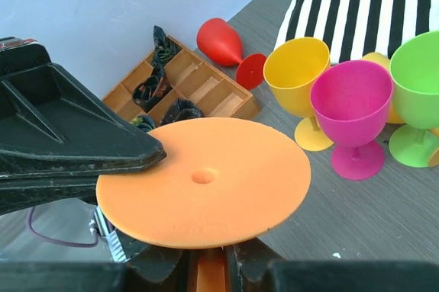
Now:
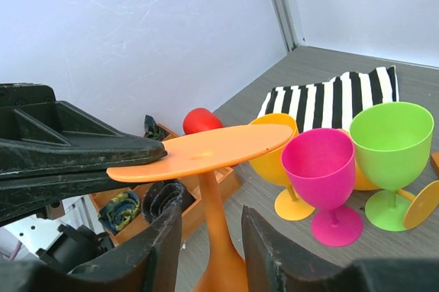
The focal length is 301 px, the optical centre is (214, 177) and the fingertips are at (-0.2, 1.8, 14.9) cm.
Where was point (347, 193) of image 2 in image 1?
[375, 134]
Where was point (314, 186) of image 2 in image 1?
[342, 127]
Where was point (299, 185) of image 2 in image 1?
[325, 124]
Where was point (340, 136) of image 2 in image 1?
[379, 71]
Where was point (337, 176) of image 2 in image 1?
[368, 120]
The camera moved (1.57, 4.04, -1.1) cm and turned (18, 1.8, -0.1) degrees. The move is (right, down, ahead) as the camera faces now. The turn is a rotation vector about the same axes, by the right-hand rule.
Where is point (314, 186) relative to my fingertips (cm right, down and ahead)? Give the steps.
Match in image 1: (342, 127)
Lens distortion: small
Without the rotation = (342, 127) rotated by (-18, -1.8, 0.1) degrees = (331, 223)
Parallax in y = 223 − 186 = 37 px
Pixels from centre = 223 − 177 = 46 px
Depth = (focal length × move down − pixels from centre × move ahead) / parallax = (301 × 4.04 − 46 × (-1.1)) / 37 = (1216.04 − (-50.6)) / 37 = 1266.64 / 37 = 34.2 cm
Right of the camera = (x − centre x) × depth / focal length = (314 − 214) × 34.2 / 301 = 11.4 cm
Down from the camera = (y − centre y) × depth / focal length = (186 − 177) × 34.2 / 301 = 1.0 cm
From the fingertips = (right, down, depth) − fingertips = (11.4, 1.0, 34.2) − (-0.2, 1.8, 14.9) = (11.6, -0.8, 19.3) cm
If I closed now, would that point be between the fingertips? no
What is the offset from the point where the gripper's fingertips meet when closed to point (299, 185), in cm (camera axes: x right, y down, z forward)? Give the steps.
Match in image 1: (325, 124)
Lens distortion: small
Without the rotation = (325, 124) rotated by (-18, -1.8, 0.1) degrees = (314, 220)
Parallax in y = 220 − 185 = 35 px
Pixels from centre = 220 − 177 = 43 px
Depth = (focal length × move down − pixels from centre × move ahead) / parallax = (301 × 4.04 − 43 × (-1.1)) / 35 = (1216.04 − (-47.3)) / 35 = 1263.34 / 35 = 36.1 cm
Right of the camera = (x − centre x) × depth / focal length = (299 − 214) × 36.1 / 301 = 10.2 cm
Down from the camera = (y − centre y) × depth / focal length = (185 − 177) × 36.1 / 301 = 1.0 cm
From the fingertips = (right, down, depth) − fingertips = (10.2, 1.0, 36.1) − (-0.2, 1.8, 14.9) = (10.4, -0.8, 21.2) cm
If I closed now, would that point be between the fingertips? no
